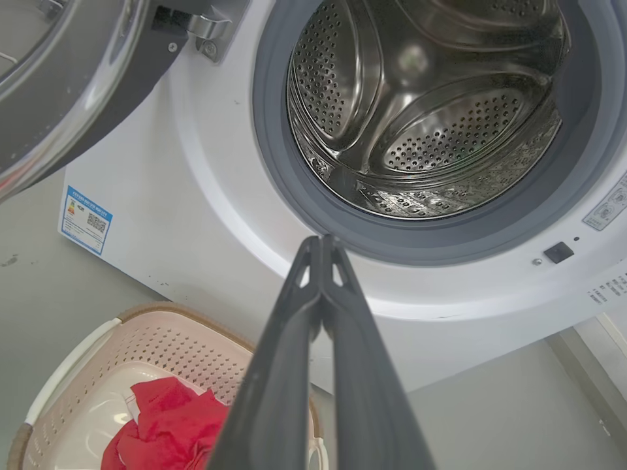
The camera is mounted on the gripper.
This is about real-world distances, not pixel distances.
As the crow flies, the point at (232, 124) to the point at (396, 184) is 48.6 cm.
As the crow flies, the point at (607, 55) to the point at (398, 350) is 41.1 cm.
As the crow flies, the point at (80, 66) to the point at (593, 141) is 37.7 cm.
The nearer to the camera, of the point at (396, 184) and the point at (607, 55), is the point at (607, 55).
Seen from the camera, of the point at (593, 141) and the point at (80, 66) the further one is the point at (593, 141).
The point at (232, 124) has a depth from the camera of 34.5 cm.
